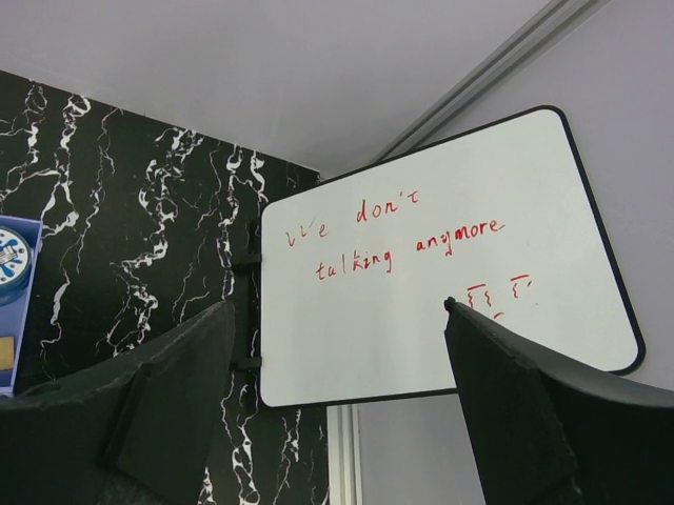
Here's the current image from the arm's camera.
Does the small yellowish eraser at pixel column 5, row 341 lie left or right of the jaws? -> left
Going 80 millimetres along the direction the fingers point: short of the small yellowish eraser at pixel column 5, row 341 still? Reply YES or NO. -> YES
